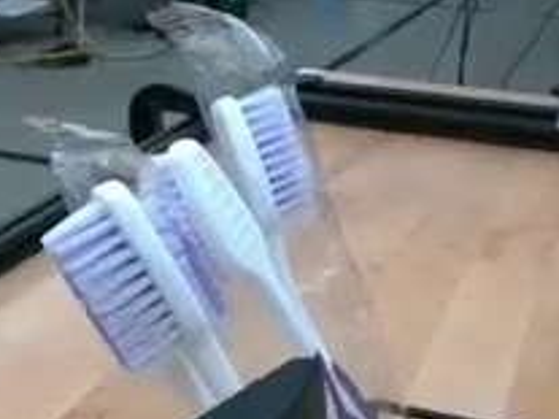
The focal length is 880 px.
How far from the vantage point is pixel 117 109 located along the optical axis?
3.857m

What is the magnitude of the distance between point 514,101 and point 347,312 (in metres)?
0.637

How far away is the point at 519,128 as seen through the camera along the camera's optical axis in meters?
0.736

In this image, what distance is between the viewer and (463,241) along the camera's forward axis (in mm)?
564

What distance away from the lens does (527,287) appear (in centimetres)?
50.1

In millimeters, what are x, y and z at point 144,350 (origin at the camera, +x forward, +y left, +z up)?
(154, 22, -24)

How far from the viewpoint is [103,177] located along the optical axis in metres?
0.162

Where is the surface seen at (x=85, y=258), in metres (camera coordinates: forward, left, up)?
(0.148, 0.030, -0.008)

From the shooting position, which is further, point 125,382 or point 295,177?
point 125,382

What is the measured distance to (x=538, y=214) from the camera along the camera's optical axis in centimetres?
59.9

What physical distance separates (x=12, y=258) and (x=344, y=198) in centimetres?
22.2

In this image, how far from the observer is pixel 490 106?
2.578ft

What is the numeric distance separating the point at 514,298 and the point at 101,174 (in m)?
0.372

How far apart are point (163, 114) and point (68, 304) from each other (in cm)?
30.1

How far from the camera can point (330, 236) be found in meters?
0.206

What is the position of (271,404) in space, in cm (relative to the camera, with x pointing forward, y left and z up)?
(9.1, 0.1, -2.0)

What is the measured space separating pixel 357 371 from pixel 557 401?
8.72 inches

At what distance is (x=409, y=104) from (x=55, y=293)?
0.408 meters

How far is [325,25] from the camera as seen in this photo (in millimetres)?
5036
